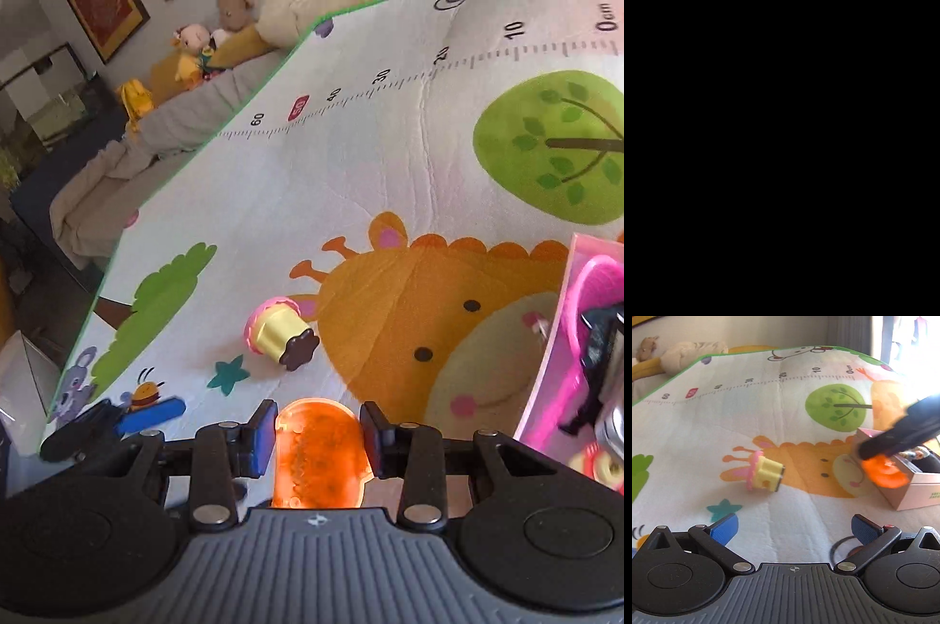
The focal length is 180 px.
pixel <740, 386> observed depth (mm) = 453
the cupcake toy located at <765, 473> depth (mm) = 215
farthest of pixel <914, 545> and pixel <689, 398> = pixel <689, 398>
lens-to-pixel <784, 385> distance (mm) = 429
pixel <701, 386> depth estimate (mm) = 500
